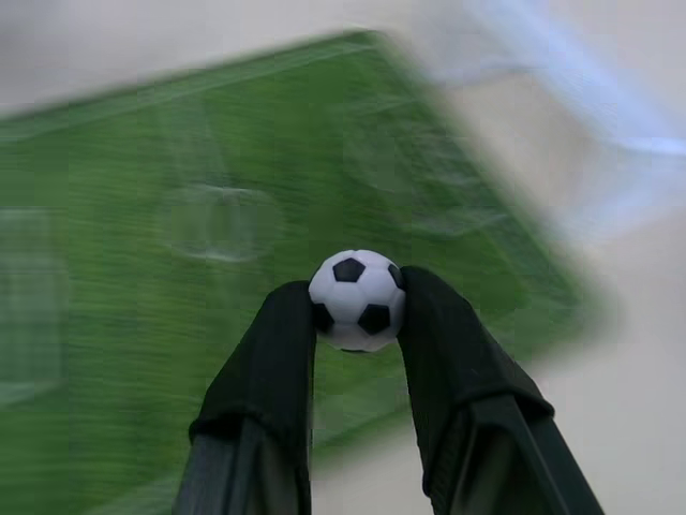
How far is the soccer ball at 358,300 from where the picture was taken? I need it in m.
Close to 0.087 meters.
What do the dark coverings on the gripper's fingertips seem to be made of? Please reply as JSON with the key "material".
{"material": "rubber or fabric"}
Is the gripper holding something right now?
Yes, it is
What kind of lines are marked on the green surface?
White sports pitch lines
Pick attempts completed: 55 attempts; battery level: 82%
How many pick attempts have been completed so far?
So far, 55 pick attempts have been completed.
